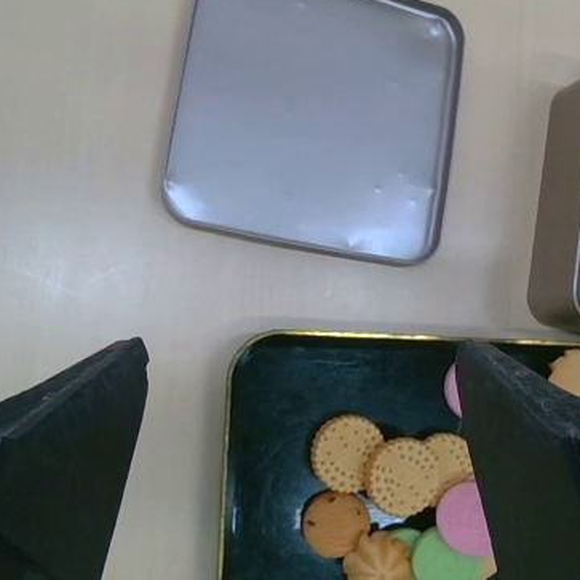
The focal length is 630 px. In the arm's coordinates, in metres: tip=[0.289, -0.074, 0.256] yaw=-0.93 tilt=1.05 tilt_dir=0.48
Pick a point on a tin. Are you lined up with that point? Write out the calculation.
Tin: pixel (561, 211)
Where the gripper would land, going straight down: (210, 363)
Offset right in the image ≈ 0.232 m
Offset up in the image ≈ 0.103 m
Image right, in the arm's axes = (cos(yaw), sin(yaw)) = (cos(-0.93), sin(-0.93)) = (0.598, -0.802)
Image up, in the arm's axes = (-sin(yaw), cos(yaw)) = (0.802, 0.598)
Move = offset right · image right + offset up · image up = 0.232 · (0.598, -0.802) + 0.103 · (0.802, 0.598) = (0.221, -0.124) m
Target = tip + move = (0.289, -0.074) + (0.221, -0.124) = (0.510, -0.198) m
Distance to move = √(0.221² + (-0.124)²) = 0.253 m
Lined up (within 0.02 m)? 0.253 ≥ 0.02, so no
